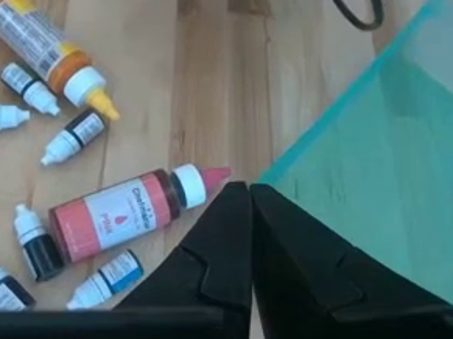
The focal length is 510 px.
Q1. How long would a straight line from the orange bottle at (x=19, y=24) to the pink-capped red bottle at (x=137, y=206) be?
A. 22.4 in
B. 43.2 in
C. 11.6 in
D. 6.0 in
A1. D

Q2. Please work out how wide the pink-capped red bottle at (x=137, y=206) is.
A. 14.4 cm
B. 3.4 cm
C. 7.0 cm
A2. B

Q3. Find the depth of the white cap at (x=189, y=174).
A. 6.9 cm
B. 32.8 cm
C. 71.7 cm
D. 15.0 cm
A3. B

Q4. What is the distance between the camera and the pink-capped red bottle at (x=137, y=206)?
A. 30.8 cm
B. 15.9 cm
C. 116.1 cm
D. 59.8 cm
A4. A

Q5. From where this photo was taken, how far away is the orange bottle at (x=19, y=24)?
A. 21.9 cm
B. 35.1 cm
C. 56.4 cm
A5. B

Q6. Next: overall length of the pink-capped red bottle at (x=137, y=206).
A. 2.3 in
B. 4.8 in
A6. B

